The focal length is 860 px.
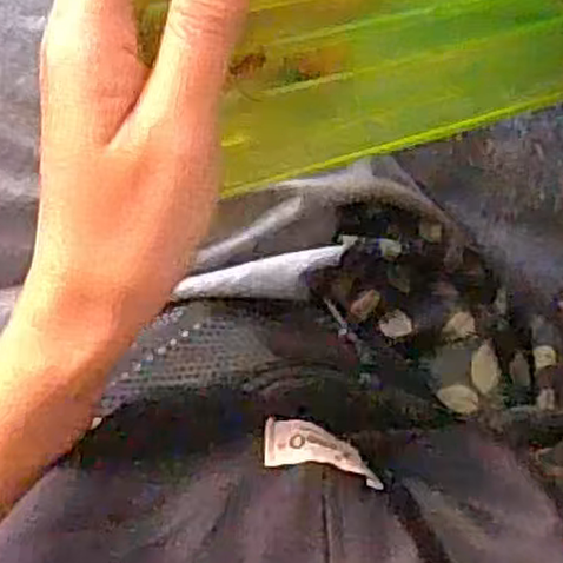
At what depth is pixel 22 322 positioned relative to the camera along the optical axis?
0.849ft

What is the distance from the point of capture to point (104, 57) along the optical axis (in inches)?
8.95

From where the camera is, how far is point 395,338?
0.431 m

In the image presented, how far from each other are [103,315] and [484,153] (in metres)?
0.344

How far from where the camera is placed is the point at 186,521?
0.896ft

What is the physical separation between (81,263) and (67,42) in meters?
0.060

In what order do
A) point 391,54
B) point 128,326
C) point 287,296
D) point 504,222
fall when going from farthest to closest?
point 504,222 → point 287,296 → point 391,54 → point 128,326

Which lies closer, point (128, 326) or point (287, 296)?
point (128, 326)

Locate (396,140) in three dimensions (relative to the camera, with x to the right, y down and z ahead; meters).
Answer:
(0.043, -0.053, 0.322)

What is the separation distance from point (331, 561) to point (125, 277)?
10.3 cm

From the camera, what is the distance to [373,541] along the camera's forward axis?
0.266m

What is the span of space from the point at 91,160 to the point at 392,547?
142 mm

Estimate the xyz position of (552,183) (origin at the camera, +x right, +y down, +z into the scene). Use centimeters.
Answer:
(17.0, -6.2, 53.7)

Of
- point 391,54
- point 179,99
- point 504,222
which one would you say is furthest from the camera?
point 504,222

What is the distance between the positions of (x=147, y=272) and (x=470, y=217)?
13.38 inches

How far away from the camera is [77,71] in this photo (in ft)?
0.739

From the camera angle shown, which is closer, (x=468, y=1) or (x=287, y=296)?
(x=468, y=1)

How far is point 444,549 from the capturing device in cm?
27.5

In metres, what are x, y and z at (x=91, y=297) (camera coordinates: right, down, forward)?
(-0.053, 0.004, 0.246)

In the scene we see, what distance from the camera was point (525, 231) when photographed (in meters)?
0.547

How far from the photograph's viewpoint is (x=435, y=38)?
0.302 metres

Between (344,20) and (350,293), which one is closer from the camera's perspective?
(344,20)

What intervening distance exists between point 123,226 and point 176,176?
0.020 m
